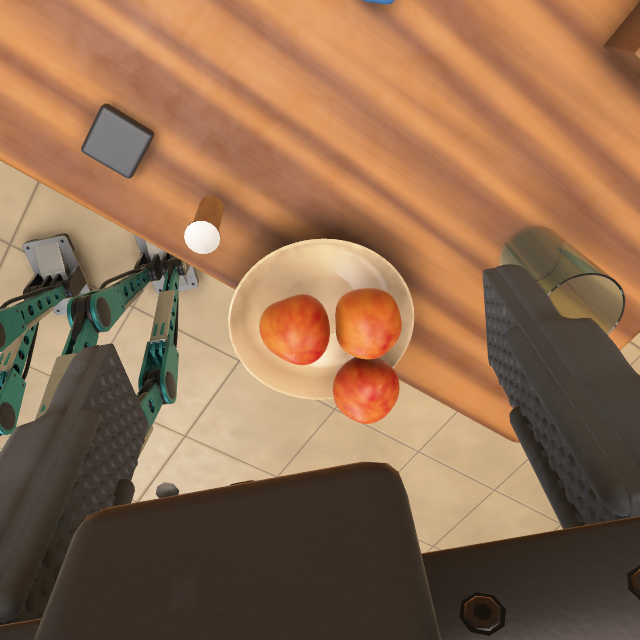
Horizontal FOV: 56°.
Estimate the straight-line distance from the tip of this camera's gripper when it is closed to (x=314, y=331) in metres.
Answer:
0.36

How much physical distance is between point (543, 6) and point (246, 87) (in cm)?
25.5

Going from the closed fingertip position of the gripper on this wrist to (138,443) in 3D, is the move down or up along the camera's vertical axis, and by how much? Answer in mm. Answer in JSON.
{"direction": "down", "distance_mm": 24}

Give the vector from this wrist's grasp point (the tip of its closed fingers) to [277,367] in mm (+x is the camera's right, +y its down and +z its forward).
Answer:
(-41, 42, 467)

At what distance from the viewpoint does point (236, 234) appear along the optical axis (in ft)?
1.89

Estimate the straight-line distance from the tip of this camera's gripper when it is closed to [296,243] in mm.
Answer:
383

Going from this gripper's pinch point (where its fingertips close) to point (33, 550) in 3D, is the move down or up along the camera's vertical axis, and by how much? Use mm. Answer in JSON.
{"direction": "down", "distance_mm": 30}

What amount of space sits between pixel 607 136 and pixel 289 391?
1.275 feet

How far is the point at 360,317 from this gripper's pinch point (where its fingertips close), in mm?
353

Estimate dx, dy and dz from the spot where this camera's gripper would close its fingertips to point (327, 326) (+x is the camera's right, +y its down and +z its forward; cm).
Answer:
(1.1, -0.2, 37.2)

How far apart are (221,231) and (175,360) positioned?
0.71m

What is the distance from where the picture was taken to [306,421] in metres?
1.83

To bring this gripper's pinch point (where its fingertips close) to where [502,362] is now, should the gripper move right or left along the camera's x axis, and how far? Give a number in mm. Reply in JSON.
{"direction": "right", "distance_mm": 48}

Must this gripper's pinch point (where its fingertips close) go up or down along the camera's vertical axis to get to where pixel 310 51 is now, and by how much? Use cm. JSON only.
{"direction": "up", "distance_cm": 23.3}

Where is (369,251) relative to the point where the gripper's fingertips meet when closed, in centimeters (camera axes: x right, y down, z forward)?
(4.9, -7.0, 38.2)

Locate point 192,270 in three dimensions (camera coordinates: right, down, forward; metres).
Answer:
(-0.327, -0.127, 1.528)

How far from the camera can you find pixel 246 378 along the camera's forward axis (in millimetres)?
1735

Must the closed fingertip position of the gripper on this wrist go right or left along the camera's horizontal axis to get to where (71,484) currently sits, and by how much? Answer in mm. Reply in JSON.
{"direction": "left", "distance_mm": 44}

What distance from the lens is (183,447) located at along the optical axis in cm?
185.4

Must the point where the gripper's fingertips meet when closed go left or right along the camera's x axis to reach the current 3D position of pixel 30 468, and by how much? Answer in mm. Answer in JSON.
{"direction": "left", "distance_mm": 52}
